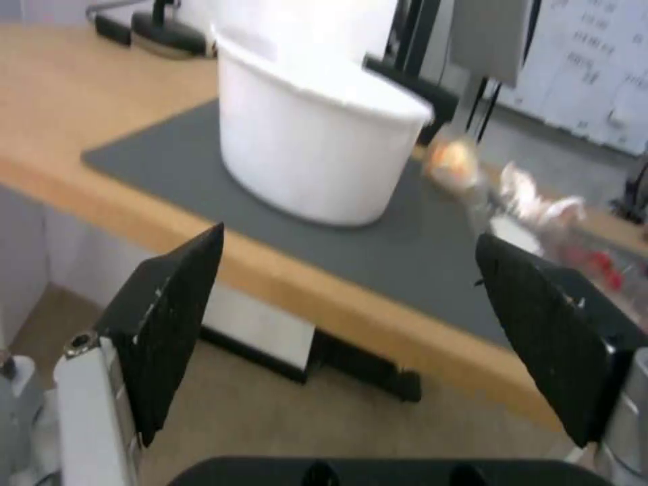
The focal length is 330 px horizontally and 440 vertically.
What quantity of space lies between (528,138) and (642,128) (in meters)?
0.765

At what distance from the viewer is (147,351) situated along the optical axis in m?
0.078

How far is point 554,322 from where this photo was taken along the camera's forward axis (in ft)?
0.288

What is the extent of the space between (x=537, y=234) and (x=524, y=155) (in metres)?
2.936

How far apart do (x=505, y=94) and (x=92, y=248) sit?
284.8 centimetres

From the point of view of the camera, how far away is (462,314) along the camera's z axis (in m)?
0.268

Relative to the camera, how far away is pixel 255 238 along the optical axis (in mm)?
262

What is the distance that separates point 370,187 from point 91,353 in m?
0.249

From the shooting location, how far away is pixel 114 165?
0.265m

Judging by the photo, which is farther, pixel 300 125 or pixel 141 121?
pixel 141 121

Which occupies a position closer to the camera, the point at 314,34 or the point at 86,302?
the point at 314,34

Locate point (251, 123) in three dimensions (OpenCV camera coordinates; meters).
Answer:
(-0.058, -0.074, 0.266)

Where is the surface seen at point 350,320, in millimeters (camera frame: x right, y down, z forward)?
(20, 41, 241)

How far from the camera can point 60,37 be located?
18.56 inches

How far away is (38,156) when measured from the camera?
0.246m

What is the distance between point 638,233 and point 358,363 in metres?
0.903

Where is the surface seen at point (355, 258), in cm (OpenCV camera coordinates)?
(2.8, 0.9, 28.2)

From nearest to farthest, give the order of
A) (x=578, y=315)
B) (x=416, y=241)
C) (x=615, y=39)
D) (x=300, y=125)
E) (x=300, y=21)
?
1. (x=578, y=315)
2. (x=300, y=125)
3. (x=416, y=241)
4. (x=300, y=21)
5. (x=615, y=39)

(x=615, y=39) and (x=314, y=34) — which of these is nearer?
(x=314, y=34)

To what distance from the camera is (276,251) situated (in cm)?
25.8

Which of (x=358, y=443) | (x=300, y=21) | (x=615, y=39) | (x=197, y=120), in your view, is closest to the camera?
(x=197, y=120)

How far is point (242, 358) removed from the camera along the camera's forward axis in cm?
121.9

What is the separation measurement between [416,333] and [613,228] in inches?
27.75
